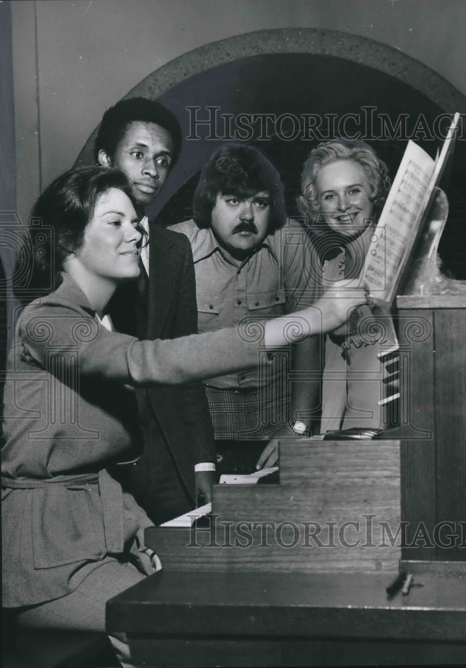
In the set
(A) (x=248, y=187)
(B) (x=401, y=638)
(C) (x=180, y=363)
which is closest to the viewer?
(B) (x=401, y=638)

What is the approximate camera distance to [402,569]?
1.96 metres

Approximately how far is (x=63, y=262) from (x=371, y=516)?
139 cm

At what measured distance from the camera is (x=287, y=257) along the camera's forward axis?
9.41 feet

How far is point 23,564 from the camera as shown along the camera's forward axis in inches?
99.2

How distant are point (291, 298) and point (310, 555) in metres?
1.08

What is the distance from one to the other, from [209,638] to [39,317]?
4.15 feet

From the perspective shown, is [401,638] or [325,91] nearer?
[401,638]

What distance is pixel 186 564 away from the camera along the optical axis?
6.63 ft

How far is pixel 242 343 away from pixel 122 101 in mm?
1091

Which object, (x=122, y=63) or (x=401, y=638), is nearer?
(x=401, y=638)

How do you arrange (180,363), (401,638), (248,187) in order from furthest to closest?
(248,187), (180,363), (401,638)

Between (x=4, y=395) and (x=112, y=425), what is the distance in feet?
1.24

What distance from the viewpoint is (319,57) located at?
9.66 ft

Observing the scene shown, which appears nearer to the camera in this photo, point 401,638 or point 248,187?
point 401,638

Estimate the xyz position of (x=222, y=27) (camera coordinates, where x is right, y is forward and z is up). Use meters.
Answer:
(-0.04, 2.92, 1.12)

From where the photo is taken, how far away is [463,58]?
290 centimetres

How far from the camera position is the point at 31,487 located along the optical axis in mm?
2557

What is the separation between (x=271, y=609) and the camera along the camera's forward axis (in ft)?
5.82

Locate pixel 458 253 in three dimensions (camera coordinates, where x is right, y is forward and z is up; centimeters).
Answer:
(82, 289, 29)

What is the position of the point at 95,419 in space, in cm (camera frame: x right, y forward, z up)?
(-46, 266, -29)

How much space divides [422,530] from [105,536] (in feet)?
3.54

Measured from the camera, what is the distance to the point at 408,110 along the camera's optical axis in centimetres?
293
